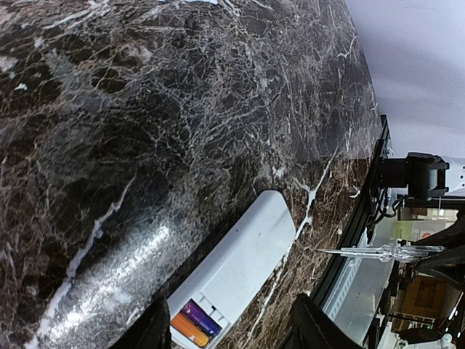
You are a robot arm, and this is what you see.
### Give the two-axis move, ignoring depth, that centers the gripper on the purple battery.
Left 2.3 cm, then down 4.9 cm

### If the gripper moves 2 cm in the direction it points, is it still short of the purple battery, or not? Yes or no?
Yes

